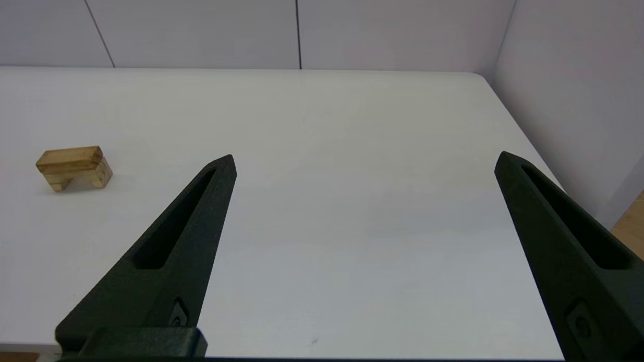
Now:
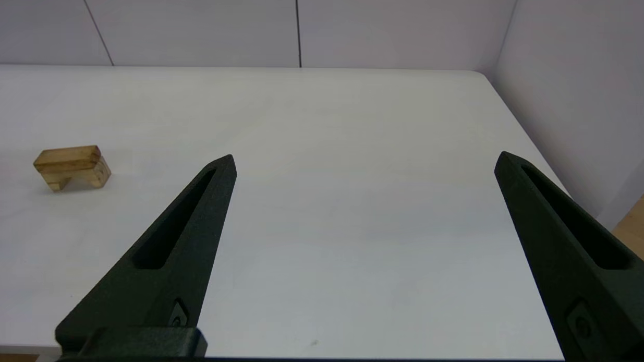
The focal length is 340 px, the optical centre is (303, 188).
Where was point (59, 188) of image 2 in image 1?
[61, 188]
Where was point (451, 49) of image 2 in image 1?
[450, 51]
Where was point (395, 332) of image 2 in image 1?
[394, 331]
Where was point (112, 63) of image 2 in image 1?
[114, 65]
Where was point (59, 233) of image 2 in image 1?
[60, 233]
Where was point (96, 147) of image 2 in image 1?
[98, 148]
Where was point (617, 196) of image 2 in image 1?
[615, 196]
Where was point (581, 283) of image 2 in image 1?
on the gripper
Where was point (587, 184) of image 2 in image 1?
[585, 185]
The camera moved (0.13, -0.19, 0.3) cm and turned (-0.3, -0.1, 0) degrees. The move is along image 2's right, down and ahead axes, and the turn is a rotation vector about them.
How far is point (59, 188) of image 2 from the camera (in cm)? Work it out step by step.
Match in image 1: (61, 188)
Lens distortion: too large to triangulate
Estimated depth ≈ 44.9 cm
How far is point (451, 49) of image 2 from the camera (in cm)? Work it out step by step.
Match in image 1: (450, 51)
Lens distortion: small
Without the rotation = (450, 51) rotated by (0.3, 0.1, 0) degrees = (451, 49)
Shift in x = 451 - 451 = 0 px, too small to triangulate
Estimated depth ≈ 66.2 cm
